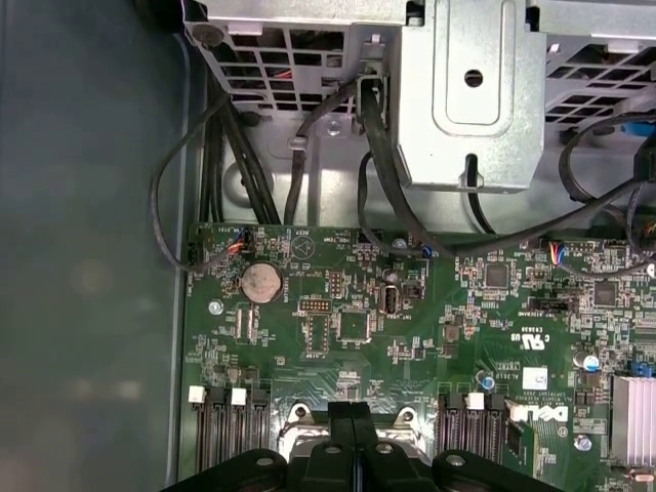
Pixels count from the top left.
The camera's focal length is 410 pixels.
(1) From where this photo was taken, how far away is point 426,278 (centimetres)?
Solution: The camera is 21.3 cm from point 426,278.
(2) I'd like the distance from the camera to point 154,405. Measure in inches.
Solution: Somewhere near 7.2 in.
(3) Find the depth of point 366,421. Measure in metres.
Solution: I'd say 0.132 m.
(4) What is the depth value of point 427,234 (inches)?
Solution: It's roughly 6.7 in from the lens.
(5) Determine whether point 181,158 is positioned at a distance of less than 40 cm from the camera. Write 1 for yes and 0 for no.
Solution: 1
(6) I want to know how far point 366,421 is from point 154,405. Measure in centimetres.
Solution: approx 10.6 cm
